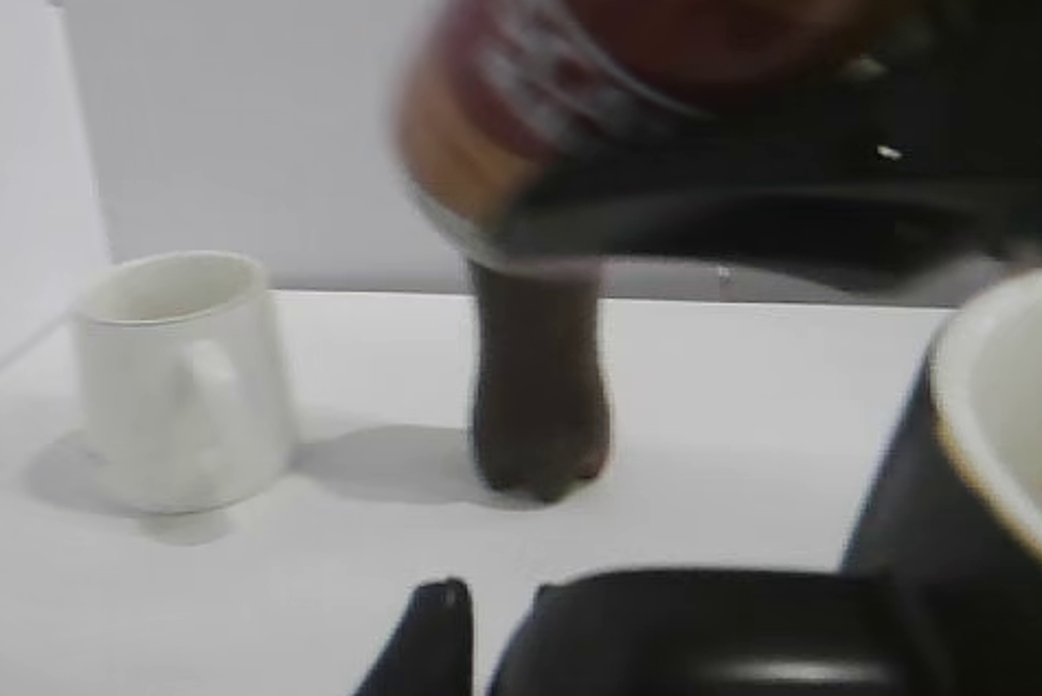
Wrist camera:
the white mug located at (189, 378) breadth - 8.5 centimetres
distance camera to the handle located at (757, 650) - 7.2 centimetres
